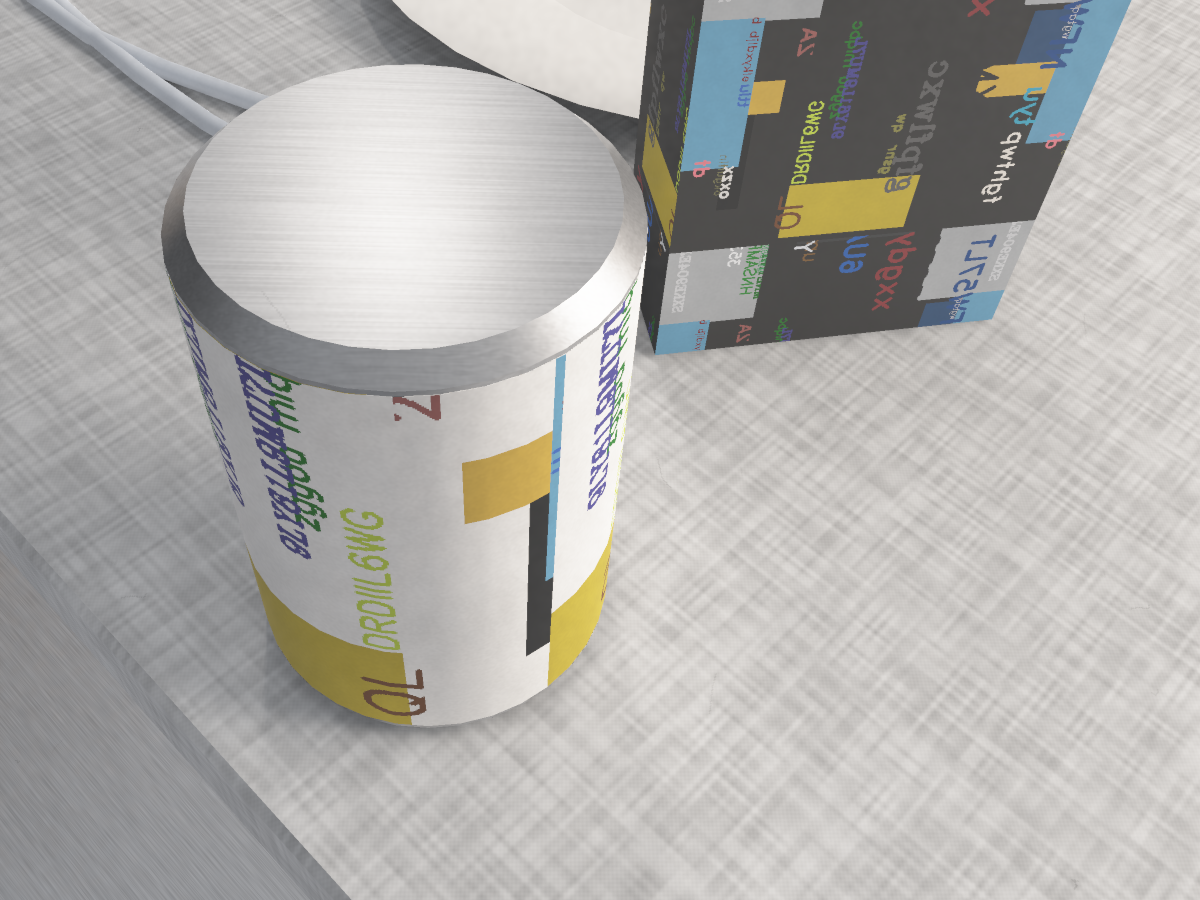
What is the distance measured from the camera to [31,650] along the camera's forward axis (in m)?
1.172

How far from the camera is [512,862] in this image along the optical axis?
0.234 m

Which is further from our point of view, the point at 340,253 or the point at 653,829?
the point at 653,829

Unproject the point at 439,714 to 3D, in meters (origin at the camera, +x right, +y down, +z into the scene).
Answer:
(-0.032, 0.052, 0.242)

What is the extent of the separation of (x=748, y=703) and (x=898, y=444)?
84 mm

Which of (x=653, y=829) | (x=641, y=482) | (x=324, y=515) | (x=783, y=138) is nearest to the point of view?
(x=324, y=515)

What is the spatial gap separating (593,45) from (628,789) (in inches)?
9.55

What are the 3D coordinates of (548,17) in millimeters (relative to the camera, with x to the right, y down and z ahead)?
(-17, -141, 400)

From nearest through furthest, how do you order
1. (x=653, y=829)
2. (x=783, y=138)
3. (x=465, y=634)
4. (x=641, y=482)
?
(x=465, y=634)
(x=653, y=829)
(x=783, y=138)
(x=641, y=482)

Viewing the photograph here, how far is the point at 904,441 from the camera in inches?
12.05

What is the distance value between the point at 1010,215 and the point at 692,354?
0.086 meters

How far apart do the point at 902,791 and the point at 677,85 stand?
15.6 cm

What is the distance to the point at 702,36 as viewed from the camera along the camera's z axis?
24.6 cm

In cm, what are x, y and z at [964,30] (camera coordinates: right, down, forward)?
(7.6, -8.8, 25.7)

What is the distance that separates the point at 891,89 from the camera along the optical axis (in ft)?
0.871

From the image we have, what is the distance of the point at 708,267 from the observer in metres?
0.297

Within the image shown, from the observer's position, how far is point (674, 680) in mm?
261

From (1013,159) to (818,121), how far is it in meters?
0.054

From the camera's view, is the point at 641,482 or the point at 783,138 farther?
the point at 641,482

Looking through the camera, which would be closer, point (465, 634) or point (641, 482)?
point (465, 634)

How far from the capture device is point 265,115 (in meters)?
0.196

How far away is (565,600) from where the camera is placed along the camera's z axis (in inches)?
9.10

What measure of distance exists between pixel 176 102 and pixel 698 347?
176 mm
